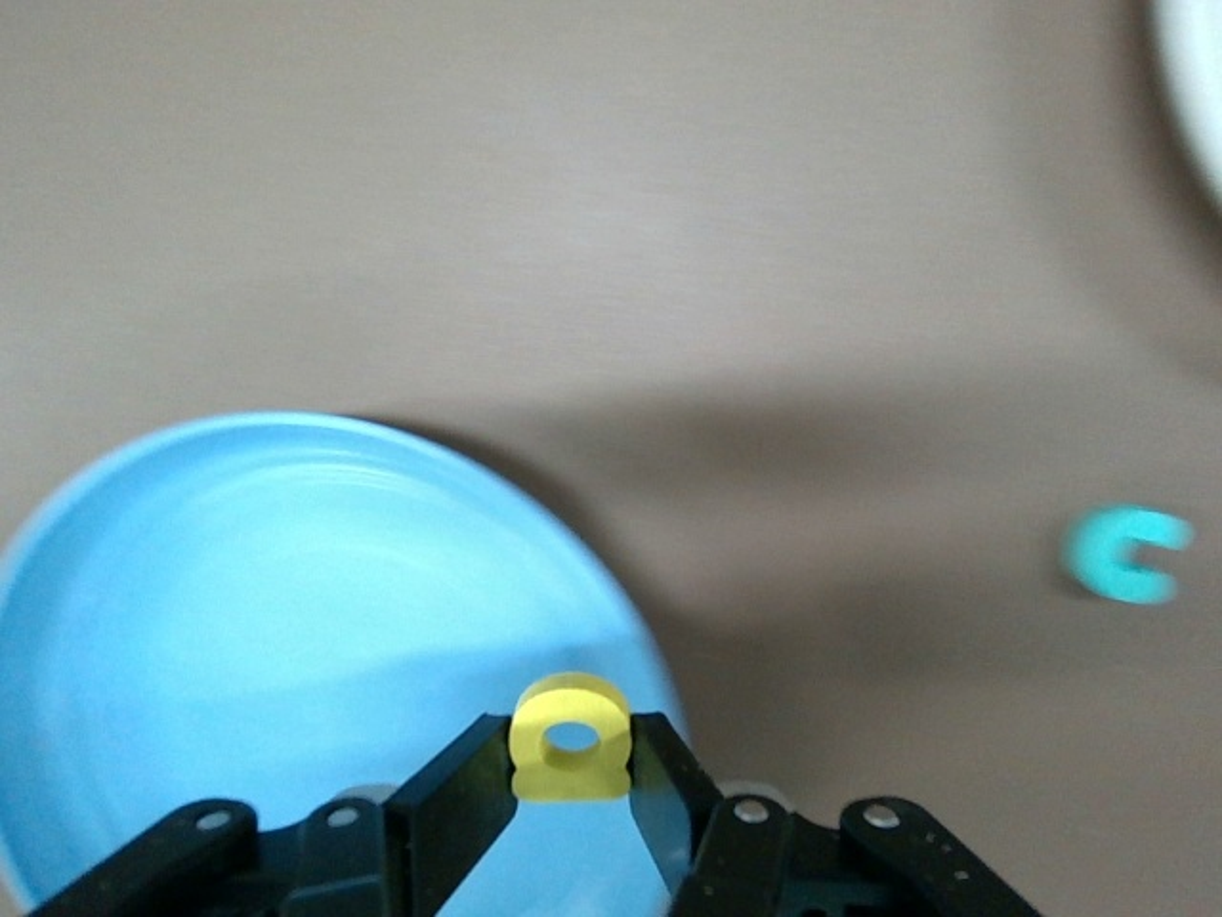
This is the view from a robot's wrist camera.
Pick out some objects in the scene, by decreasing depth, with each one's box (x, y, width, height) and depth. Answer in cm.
- blue plate: [0, 413, 680, 504]; 20.4 cm
- teal letter c: [1062, 506, 131, 98]; 18.9 cm

